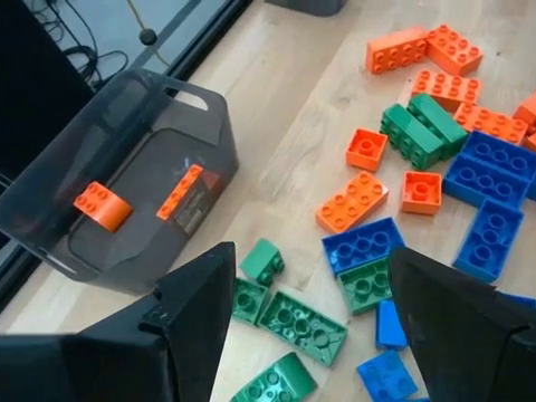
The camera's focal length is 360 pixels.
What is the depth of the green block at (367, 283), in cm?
29.1
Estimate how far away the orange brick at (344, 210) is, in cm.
33.5
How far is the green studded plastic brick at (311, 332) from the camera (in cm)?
29.1
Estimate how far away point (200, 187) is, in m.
0.336
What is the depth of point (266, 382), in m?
0.278
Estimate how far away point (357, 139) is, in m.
0.371
